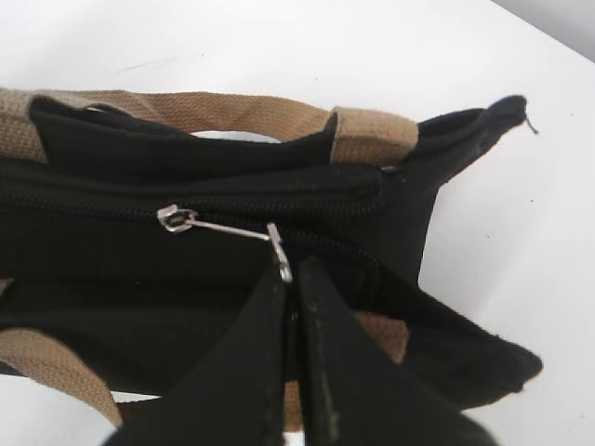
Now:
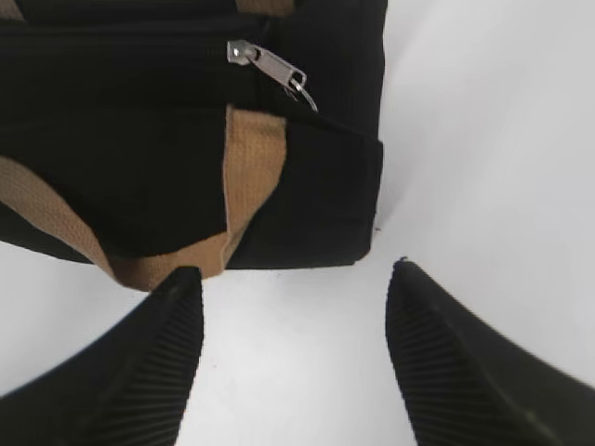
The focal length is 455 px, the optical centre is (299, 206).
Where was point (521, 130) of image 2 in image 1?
[550, 232]
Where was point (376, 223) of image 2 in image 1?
hidden
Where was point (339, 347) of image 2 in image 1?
out of view
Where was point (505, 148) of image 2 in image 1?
[532, 251]
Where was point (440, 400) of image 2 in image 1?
on the gripper
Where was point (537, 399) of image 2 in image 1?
on the gripper
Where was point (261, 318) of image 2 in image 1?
hidden
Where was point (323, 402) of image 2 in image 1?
out of view
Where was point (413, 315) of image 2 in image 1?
on the gripper
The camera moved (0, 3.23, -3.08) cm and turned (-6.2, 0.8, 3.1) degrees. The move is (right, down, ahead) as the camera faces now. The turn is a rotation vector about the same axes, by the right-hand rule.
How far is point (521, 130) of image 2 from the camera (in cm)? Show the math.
In image 1: (550, 232)
Lens distortion: small
Without the rotation = (550, 232) rotated by (6.2, -0.8, -3.1) degrees = (542, 169)
Parallax in y = 169 - 130 = 39 px
Pixels from centre = 169 - 206 = -37 px
Depth = (focal length * move down - pixels from centre * move ahead) / parallax = (455 * 3.23 - (-37) * (-3.08)) / 39 = (1469.65 - 113.96) / 39 = 1355.69 / 39 = 34.8 cm
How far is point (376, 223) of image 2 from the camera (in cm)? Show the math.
In image 1: hidden, so can't triangulate
Depth: about 35.8 cm
